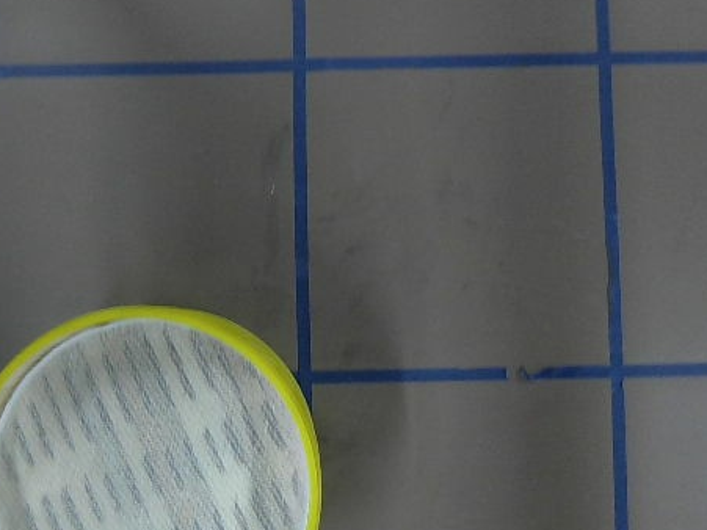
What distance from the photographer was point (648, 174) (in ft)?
1.890

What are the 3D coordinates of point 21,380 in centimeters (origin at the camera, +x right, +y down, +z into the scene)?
(-21.1, 7.3, 44.6)

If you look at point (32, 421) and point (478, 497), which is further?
point (478, 497)

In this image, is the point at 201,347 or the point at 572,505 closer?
the point at 201,347

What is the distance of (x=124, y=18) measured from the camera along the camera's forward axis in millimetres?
561

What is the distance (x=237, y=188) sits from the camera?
557mm

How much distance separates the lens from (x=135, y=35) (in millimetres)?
561

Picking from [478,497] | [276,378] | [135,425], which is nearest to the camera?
[276,378]

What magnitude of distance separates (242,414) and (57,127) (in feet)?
0.896

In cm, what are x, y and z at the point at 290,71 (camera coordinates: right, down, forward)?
(-4.9, -15.1, 56.6)

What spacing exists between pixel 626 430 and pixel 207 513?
1.050 ft

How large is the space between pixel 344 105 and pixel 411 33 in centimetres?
7.7

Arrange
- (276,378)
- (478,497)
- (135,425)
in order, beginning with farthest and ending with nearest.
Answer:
(478,497)
(135,425)
(276,378)

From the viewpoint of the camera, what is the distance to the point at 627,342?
1.855 feet

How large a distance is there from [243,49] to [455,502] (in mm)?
385

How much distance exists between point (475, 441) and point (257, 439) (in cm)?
18.2

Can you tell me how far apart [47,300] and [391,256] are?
0.266 metres

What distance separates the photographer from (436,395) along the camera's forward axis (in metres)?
0.555

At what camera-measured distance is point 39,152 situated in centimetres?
55.0

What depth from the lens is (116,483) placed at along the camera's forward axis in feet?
1.488

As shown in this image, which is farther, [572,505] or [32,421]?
[572,505]

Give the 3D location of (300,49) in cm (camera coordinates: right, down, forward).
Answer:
(-4.2, -16.8, 56.7)

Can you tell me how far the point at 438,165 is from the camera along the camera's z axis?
1.862ft
